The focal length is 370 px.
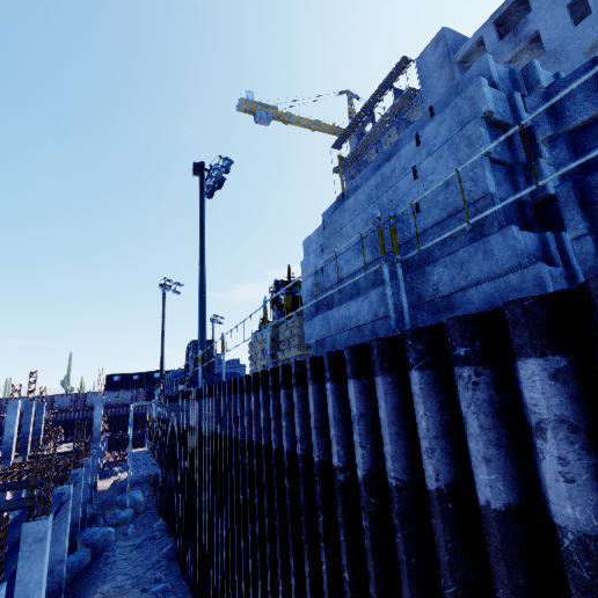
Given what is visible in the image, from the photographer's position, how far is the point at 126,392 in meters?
59.0

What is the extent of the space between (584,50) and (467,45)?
1135 centimetres

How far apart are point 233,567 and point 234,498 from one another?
1.39 metres

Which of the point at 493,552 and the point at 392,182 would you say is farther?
the point at 392,182

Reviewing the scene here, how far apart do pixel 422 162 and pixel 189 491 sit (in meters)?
13.4

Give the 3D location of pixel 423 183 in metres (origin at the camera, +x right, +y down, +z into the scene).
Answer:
(1.37, -1.27, 3.93)

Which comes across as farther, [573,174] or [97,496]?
[97,496]

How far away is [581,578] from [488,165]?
3.01 meters

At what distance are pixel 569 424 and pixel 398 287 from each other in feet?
8.01

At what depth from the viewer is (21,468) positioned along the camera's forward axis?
24588mm

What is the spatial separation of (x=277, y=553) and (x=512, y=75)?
7084 millimetres

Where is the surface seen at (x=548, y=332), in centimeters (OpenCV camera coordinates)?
(145, 19, 210)

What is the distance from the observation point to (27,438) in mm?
31200

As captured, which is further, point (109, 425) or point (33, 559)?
point (109, 425)

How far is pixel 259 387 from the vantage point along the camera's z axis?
6940 millimetres

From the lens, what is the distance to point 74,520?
19136 mm

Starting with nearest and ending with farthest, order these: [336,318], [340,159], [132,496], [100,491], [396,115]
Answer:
[336,318] → [132,496] → [100,491] → [396,115] → [340,159]

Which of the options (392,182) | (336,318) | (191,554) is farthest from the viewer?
(191,554)

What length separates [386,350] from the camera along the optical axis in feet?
11.4

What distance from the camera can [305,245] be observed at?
22.2ft

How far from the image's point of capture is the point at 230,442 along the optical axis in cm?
848

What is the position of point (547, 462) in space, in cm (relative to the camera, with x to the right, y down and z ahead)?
(138, 90, 204)

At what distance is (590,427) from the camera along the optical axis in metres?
1.95
